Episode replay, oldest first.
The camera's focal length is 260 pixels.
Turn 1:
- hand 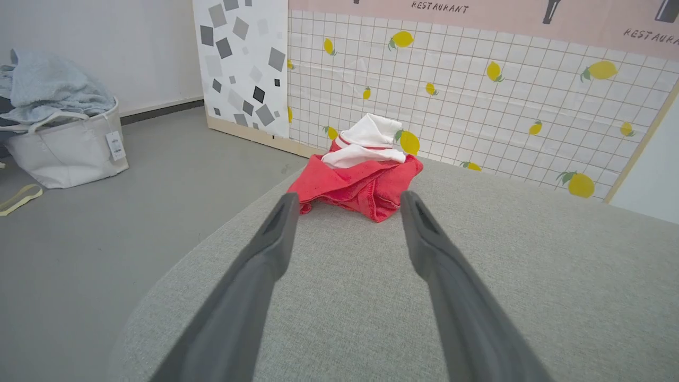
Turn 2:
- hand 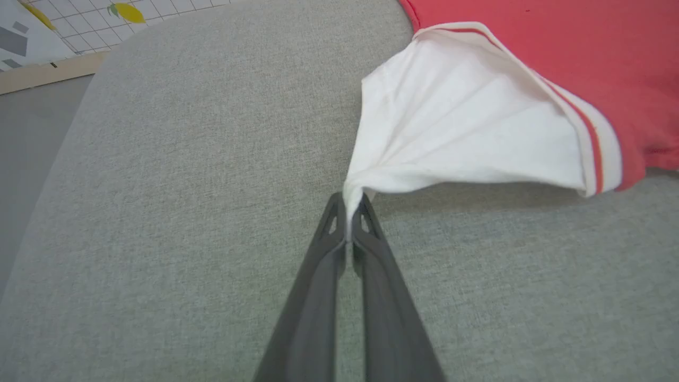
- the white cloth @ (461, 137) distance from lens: 0.129 m.
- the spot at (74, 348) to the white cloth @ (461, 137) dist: 0.233 m.
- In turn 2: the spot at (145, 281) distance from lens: 0.139 m.
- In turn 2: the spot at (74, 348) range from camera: 0.129 m.
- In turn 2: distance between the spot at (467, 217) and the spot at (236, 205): 0.128 m.
